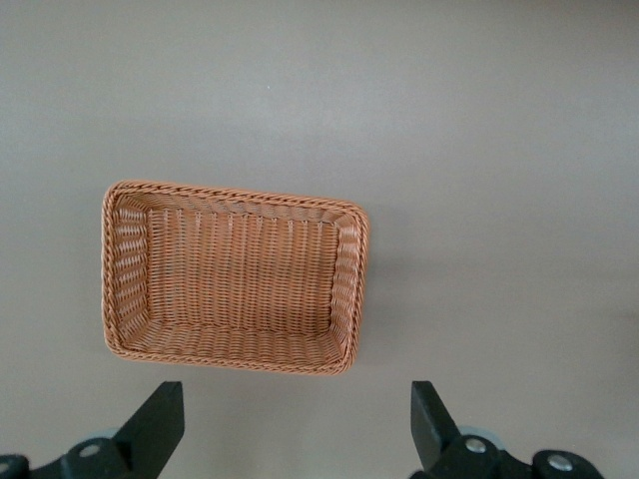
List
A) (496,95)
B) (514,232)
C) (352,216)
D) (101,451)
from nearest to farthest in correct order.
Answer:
(101,451) < (352,216) < (496,95) < (514,232)

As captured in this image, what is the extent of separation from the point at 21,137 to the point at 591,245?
833 mm

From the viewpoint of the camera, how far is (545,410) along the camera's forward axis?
24.54 inches

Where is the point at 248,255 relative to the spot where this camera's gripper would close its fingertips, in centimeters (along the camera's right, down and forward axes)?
(-9.8, -4.5, 39.6)

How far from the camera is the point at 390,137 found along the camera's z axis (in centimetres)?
54.1

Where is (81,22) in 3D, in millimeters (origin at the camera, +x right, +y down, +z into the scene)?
(-316, -291, 503)

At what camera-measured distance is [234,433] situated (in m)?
0.611

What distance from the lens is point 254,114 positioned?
53.0 centimetres

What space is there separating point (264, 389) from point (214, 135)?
0.388 metres

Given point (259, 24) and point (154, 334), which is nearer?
point (259, 24)

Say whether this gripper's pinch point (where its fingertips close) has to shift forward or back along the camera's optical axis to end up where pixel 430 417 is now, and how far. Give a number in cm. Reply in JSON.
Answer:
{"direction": "back", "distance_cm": 4.2}

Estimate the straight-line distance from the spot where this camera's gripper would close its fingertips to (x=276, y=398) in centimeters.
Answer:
47.9

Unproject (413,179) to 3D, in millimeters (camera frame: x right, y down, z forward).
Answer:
(130, -93, 552)

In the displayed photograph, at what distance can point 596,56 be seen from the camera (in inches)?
20.91

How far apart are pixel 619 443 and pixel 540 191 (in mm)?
451

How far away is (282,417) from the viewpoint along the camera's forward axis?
24.00 inches

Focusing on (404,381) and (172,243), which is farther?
(404,381)

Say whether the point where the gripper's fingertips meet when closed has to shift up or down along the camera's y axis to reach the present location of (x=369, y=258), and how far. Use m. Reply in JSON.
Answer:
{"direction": "up", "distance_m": 0.040}

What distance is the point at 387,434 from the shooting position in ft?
2.038

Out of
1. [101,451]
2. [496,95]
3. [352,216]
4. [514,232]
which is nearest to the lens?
[101,451]

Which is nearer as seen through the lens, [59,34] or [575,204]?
[59,34]

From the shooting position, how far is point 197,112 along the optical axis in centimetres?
52.7

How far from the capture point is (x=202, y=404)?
0.601 metres

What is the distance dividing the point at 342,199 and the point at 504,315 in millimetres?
309

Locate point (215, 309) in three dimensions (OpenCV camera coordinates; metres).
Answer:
(-0.159, 0.098, 0.573)

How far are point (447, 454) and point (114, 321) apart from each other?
0.520 m

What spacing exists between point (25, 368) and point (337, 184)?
1.795ft
